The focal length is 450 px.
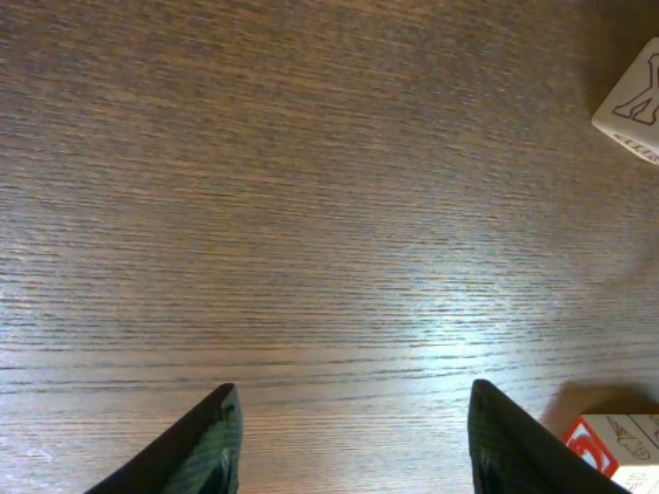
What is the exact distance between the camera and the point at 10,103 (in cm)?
11.8

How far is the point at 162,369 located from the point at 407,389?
0.322ft

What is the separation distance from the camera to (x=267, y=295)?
157 millimetres

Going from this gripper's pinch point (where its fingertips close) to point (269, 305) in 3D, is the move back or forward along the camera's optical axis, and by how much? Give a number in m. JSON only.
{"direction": "forward", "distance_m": 0.064}

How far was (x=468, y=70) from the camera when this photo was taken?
0.128m

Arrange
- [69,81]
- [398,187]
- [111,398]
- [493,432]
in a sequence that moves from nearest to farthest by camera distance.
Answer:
[493,432]
[69,81]
[398,187]
[111,398]

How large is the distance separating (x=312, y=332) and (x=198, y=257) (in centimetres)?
5.1

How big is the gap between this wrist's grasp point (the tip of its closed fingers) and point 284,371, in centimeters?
8.4

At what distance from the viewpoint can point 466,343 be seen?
0.182m

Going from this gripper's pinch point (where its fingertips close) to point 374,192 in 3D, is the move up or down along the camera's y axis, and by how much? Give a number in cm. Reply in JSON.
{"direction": "up", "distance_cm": 5.1}

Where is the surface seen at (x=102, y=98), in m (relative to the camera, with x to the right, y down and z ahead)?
(-0.059, -0.039, 0.120)

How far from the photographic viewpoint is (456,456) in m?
0.218

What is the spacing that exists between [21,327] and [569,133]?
0.190m

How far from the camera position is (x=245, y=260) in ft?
0.489

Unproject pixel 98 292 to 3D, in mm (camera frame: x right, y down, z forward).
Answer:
(-74, 15, 148)

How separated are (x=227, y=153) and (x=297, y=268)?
45mm

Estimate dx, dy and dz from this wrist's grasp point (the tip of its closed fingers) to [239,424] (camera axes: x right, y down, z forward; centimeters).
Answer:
(-2.5, 0.5, 0.5)

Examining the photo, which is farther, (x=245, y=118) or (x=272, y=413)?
(x=272, y=413)

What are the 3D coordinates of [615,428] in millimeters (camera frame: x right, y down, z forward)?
(144, 92, 213)

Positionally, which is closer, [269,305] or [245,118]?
[245,118]

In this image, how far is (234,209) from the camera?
0.140 metres

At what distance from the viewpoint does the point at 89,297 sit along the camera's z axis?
148 millimetres

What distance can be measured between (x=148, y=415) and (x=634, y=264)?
7.99 inches

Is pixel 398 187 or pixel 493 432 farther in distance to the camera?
pixel 398 187

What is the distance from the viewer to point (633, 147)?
13.8cm

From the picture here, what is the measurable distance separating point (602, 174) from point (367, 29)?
0.098 metres

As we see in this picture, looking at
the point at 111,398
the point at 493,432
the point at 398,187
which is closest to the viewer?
the point at 493,432
